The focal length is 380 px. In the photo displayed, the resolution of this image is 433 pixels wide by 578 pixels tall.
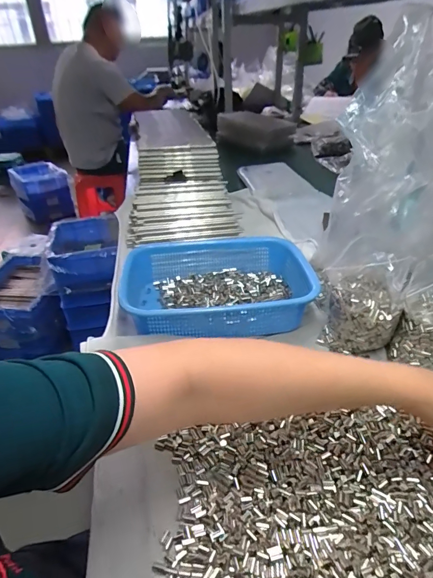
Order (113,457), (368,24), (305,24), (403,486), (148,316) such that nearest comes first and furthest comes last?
(403,486) < (113,457) < (148,316) < (305,24) < (368,24)

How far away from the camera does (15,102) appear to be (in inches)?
88.53

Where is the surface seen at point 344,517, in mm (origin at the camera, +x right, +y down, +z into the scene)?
(115, 204, 339)

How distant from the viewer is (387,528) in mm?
330

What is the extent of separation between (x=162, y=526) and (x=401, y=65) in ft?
1.959

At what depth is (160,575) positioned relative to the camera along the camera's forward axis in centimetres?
31.1

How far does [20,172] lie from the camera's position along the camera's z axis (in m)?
2.082

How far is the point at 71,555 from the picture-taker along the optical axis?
45.5cm

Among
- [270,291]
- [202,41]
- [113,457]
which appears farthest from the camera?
[202,41]

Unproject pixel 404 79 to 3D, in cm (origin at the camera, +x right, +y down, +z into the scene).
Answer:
(24.0, -26.7, 48.4)

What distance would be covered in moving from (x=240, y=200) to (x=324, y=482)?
2.308 feet

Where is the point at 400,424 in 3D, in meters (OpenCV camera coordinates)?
(0.204, 0.151, 0.421)

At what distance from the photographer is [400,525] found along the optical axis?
33.3 cm

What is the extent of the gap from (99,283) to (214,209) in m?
0.572

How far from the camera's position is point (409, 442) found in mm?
398

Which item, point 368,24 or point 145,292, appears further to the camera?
point 368,24

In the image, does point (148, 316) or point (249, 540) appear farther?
point (148, 316)

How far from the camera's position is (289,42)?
5.252 feet

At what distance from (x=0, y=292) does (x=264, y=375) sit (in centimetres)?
131.5

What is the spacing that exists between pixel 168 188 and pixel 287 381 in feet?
2.176

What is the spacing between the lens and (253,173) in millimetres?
1099

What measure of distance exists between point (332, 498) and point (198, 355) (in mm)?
191
